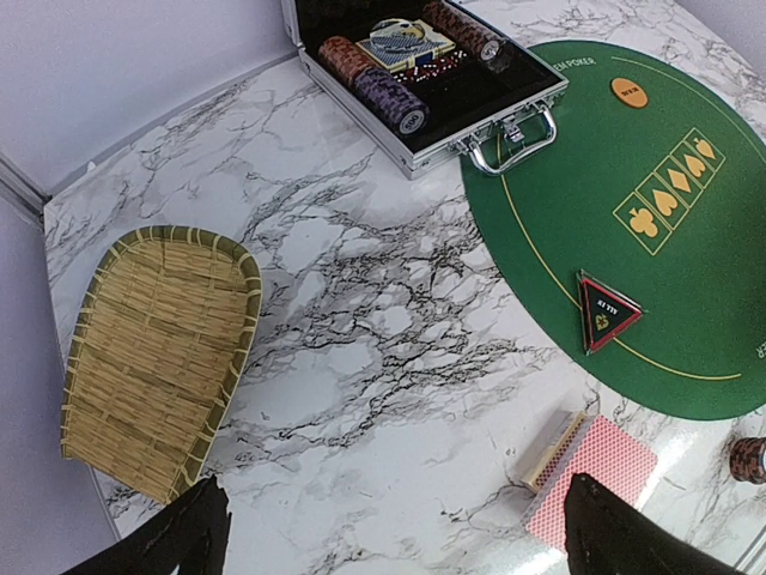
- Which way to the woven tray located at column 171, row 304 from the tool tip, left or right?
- Left
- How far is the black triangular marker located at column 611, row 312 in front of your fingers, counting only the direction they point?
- 19.9 centimetres
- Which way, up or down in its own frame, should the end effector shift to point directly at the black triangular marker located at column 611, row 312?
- Down
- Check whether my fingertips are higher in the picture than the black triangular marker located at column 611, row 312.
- No
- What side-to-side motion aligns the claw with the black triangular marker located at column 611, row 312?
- Right 17.7 centimetres
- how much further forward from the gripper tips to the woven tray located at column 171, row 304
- 20.8 centimetres
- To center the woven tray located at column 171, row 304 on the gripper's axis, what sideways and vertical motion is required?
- Left 18.3 centimetres and down 4.5 centimetres
